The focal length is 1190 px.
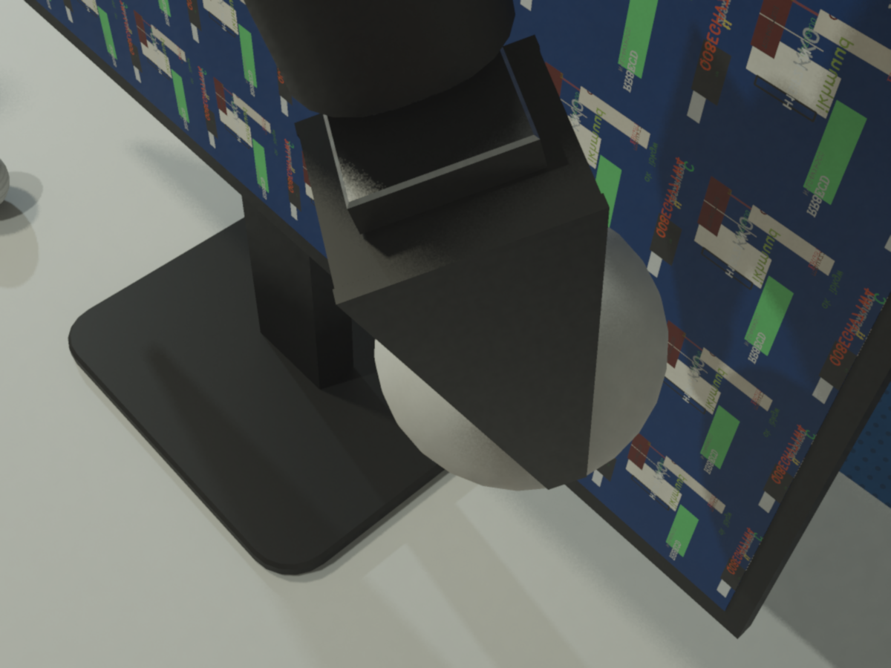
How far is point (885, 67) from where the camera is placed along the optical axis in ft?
0.864

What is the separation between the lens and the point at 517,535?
2.079 feet

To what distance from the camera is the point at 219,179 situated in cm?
78.8

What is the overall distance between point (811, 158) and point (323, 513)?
392 millimetres

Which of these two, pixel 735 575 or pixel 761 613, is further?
pixel 761 613

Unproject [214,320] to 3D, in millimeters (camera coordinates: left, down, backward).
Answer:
(136, -8, -703)

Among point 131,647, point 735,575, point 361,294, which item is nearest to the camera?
point 361,294

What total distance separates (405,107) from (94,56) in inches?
21.06

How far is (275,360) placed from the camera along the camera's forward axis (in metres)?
0.686

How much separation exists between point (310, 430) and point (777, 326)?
367 mm

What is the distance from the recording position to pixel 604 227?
140mm

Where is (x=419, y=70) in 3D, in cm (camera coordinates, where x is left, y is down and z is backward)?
(0.3, -3.0, -13.7)

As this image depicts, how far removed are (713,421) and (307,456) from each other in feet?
1.022

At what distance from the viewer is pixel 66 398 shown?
677 millimetres

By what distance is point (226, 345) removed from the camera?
27.23 inches

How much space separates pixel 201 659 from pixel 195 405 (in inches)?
5.74

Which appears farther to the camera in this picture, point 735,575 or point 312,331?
point 312,331

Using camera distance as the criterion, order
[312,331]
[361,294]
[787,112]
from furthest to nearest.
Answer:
[312,331] > [787,112] > [361,294]

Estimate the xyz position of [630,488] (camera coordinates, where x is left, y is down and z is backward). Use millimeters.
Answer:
(-70, 58, -448)

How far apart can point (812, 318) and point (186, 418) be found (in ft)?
1.370

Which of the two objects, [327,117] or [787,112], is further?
[787,112]

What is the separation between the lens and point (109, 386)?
0.671 m

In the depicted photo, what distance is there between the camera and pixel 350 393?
674 mm
